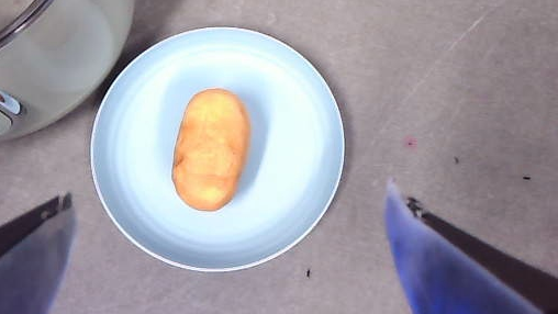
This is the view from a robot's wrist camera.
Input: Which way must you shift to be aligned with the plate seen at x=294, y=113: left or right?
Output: Right, that's it.
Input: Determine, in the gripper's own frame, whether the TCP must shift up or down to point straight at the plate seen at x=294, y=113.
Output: To aim directly at the plate seen at x=294, y=113, the end effector must shift, in its own frame, down.
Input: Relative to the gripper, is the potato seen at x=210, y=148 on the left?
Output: yes
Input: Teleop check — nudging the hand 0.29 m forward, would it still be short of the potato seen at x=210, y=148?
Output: no
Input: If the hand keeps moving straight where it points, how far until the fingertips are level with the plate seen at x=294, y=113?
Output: Around 10.7 in to go.
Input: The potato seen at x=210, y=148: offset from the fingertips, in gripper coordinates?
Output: It's 0.6 in to the left, 3.2 in down and 8.1 in forward.
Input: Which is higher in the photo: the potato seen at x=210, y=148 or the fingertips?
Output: The potato seen at x=210, y=148 is higher in the photo.
